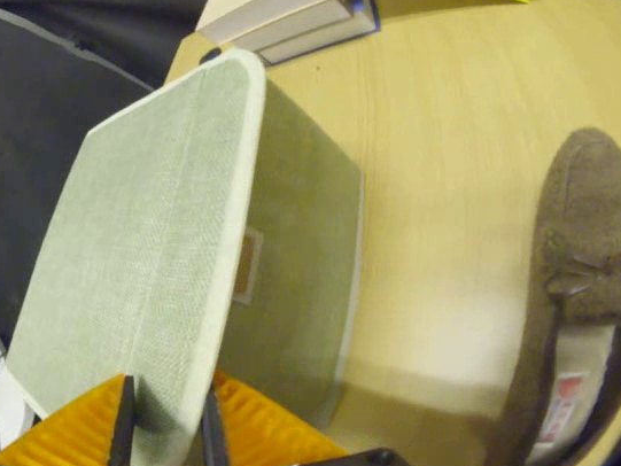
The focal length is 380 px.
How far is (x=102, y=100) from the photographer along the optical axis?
2.726 ft

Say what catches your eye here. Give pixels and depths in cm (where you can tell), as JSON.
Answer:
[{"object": "brown fuzzy shoe", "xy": [582, 297]}, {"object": "wooden table", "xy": [450, 102], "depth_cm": 31.5}]

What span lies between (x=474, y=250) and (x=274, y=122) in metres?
0.18

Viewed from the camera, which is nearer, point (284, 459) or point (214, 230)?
point (284, 459)

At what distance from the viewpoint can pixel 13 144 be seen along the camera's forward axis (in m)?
0.69

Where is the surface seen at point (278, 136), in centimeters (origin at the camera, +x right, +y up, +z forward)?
(-1.6, 6.2, 20.6)

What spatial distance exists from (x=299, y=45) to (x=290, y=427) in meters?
0.46

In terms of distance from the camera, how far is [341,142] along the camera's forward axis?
1.234 ft

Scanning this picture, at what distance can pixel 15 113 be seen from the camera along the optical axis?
2.195 ft

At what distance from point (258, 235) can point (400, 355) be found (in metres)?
0.16

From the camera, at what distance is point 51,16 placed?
2.104 ft

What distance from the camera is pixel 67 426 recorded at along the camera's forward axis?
0.08 metres

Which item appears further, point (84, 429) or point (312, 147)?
point (312, 147)

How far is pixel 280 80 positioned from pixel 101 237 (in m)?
0.38

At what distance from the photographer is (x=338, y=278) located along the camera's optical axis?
270mm

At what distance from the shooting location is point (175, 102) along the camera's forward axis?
0.20m

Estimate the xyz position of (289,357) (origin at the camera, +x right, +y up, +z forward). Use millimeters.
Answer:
(-8, -81, 206)

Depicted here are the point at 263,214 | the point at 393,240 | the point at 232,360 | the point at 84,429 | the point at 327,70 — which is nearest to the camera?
the point at 84,429
